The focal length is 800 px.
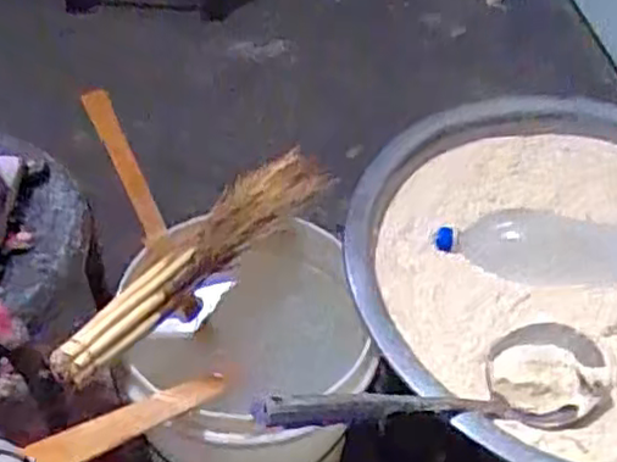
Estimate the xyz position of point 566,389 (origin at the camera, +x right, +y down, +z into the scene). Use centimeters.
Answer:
(23.9, 14.7, 73.7)

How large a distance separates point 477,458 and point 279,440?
21.7cm

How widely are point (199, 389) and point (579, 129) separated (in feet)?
1.954

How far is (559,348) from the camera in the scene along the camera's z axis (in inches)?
30.13

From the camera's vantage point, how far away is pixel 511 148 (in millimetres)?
986

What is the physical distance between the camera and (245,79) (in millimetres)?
1603

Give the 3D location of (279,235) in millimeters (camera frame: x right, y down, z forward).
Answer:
(-30, 5, 834)

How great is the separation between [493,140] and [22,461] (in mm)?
791

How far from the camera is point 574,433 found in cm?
71.4

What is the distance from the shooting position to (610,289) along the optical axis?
831 mm

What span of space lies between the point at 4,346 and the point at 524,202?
55.9 centimetres

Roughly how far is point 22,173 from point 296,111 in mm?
879

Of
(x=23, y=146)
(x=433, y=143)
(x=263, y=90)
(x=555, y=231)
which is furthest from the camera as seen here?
(x=263, y=90)

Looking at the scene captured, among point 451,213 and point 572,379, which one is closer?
point 572,379

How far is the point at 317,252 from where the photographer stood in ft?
2.775

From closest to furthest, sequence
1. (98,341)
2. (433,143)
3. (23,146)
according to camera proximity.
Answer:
1. (98,341)
2. (23,146)
3. (433,143)

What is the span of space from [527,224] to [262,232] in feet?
0.967

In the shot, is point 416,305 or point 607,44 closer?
point 416,305

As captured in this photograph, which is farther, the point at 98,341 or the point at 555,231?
the point at 555,231

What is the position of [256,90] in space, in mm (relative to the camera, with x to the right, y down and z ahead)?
(-104, -283, 1601)

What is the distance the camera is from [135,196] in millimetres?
861

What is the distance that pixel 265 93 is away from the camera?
1594 millimetres

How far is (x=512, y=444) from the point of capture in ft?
2.206
